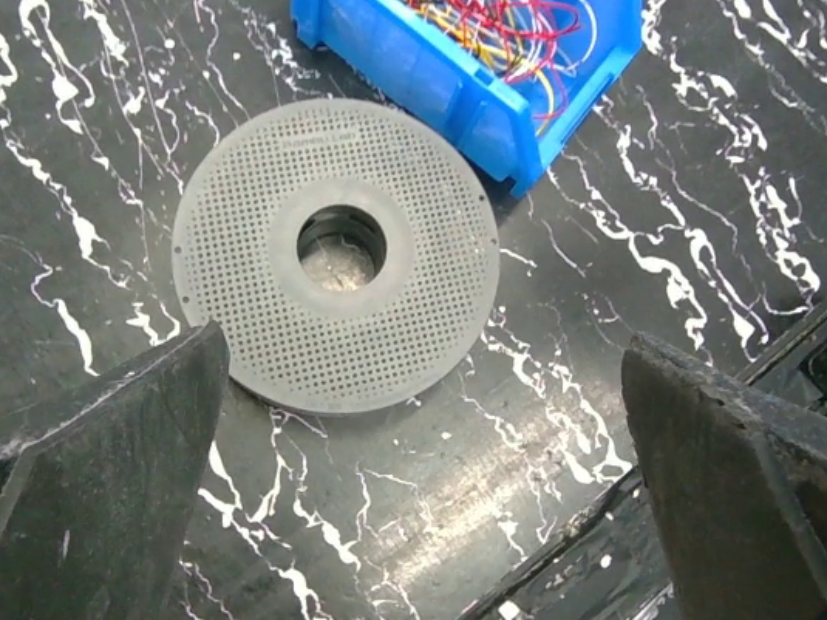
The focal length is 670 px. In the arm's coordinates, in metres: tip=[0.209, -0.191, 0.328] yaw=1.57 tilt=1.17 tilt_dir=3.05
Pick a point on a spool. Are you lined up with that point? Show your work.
Spool: pixel (336, 251)
Spot straight below the gripper: (333, 405)
Gap right in the picture ≈ 0.002 m
Gap up in the picture ≈ 0.110 m
Picture right, in the arm's axes = (cos(yaw), sin(yaw)) = (cos(1.57), sin(1.57)) = (0.001, 1.000)
Picture up, in the arm's axes = (-sin(yaw), cos(yaw)) = (-1.000, 0.001)
Move = gap right · picture right + gap up · picture up = 0.002 · (0.001, 1.000) + 0.110 · (-1.000, 0.001) = (-0.110, 0.002) m
Target = tip + move = (0.209, -0.191) + (-0.110, 0.002) = (0.099, -0.189) m
Length of the move = √((-0.110)² + 0.002²) = 0.110 m
Lined up (within 0.02 m)? 0.110 ≥ 0.02, so no
